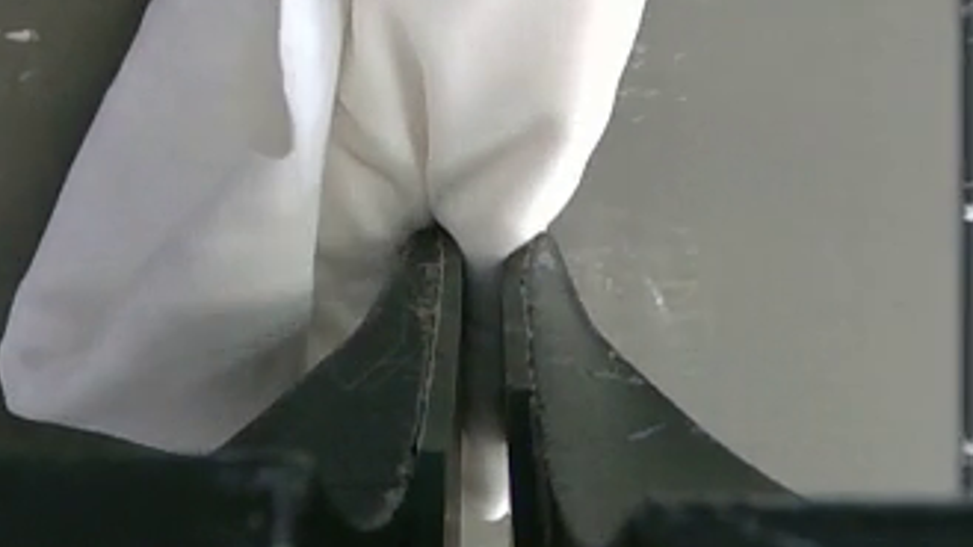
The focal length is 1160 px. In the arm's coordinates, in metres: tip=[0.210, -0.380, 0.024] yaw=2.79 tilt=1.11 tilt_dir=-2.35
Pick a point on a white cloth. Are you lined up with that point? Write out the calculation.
White cloth: pixel (385, 39)
Going straight down, the gripper lands at: (426, 259)
Gap right in the image ≈ -0.025 m
Gap up in the image ≈ 0.025 m
Image right, in the arm's axes = (cos(yaw), sin(yaw)) = (cos(2.79), sin(2.79)) = (-0.939, 0.344)
Image up, in the arm's axes = (-sin(yaw), cos(yaw)) = (-0.344, -0.939)
Move = gap right × image right + gap up × image up = -0.025 × (-0.939, 0.344) + 0.025 × (-0.344, -0.939) = (0.015, -0.032) m
New position = tip + move = (0.210, -0.380) + (0.015, -0.032) = (0.225, -0.412) m
Length of the move = √(0.015² + (-0.032)²) = 0.035 m
Lined up (within 0.02 m)? 0.035 ≥ 0.02, so no
